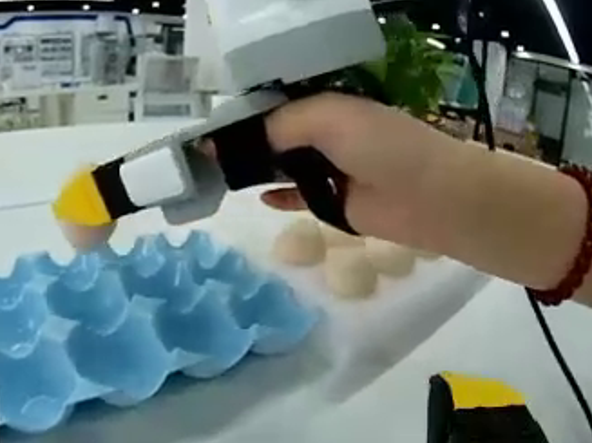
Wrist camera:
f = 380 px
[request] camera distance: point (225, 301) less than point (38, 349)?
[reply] Nope.
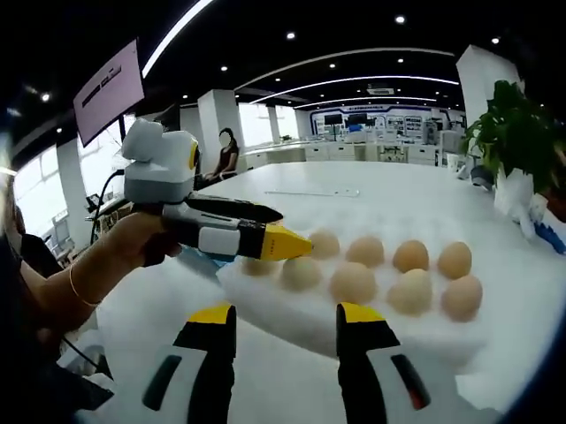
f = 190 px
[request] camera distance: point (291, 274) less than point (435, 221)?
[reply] Yep.
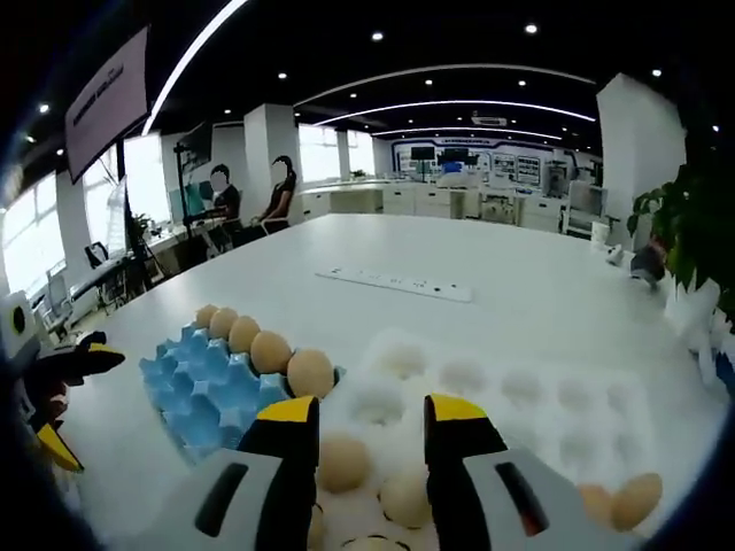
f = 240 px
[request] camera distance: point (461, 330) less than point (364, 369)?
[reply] Nope.
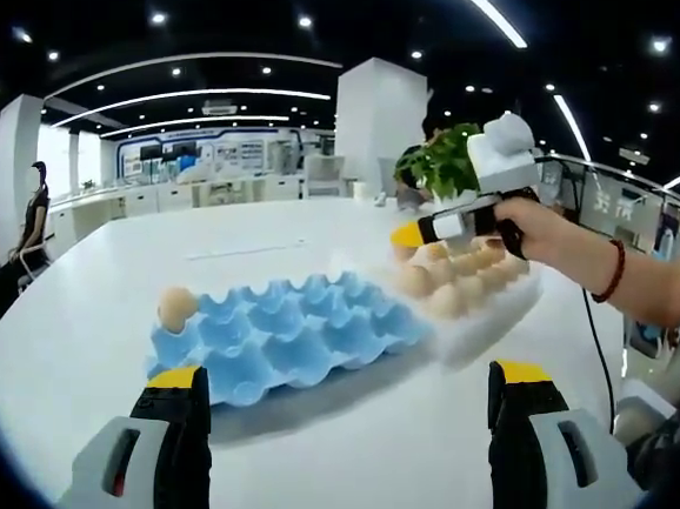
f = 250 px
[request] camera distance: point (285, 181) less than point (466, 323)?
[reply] Nope.
